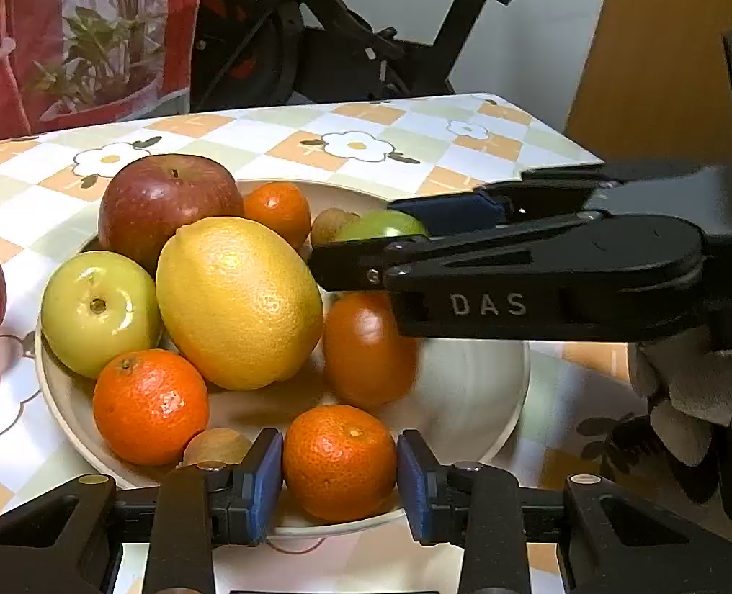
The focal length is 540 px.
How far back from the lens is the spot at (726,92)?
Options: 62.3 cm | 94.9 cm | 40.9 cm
62.3 cm
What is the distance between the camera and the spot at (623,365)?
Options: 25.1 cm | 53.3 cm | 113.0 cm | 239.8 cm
25.1 cm
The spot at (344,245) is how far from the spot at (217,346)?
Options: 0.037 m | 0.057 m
0.057 m
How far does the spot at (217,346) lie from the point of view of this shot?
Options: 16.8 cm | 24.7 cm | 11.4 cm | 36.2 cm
16.8 cm
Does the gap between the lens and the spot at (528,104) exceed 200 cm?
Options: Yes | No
No
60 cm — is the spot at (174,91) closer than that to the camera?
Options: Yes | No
No
